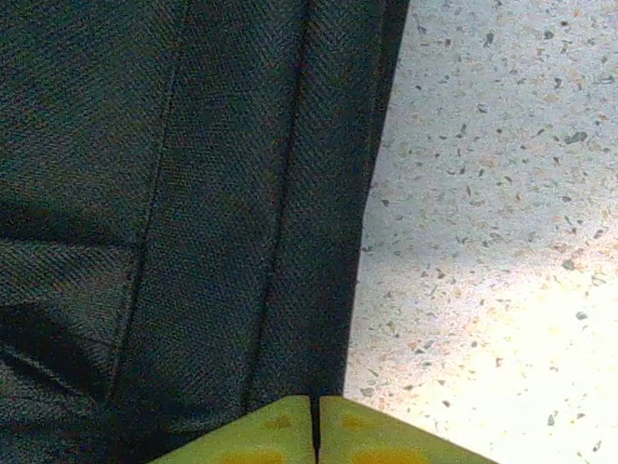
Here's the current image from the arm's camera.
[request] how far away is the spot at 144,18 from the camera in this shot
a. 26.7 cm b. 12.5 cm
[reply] b.
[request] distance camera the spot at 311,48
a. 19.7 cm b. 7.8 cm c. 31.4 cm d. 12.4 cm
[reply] d.
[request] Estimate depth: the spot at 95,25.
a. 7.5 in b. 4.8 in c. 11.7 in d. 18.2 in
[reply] b.
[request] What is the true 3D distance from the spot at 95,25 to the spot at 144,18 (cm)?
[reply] 1.2 cm
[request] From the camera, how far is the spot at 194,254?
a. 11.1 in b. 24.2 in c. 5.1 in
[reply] c.
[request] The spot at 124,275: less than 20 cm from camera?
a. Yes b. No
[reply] a.
